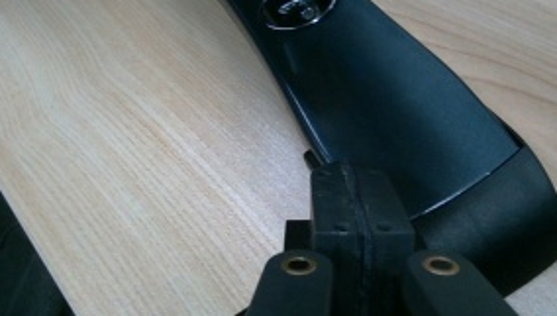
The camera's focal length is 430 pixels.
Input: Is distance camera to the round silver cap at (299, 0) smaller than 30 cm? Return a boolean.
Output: true
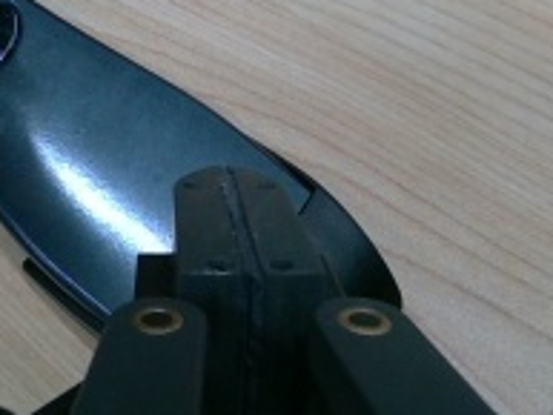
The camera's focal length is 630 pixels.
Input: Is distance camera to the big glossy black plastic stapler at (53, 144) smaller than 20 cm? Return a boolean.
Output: true
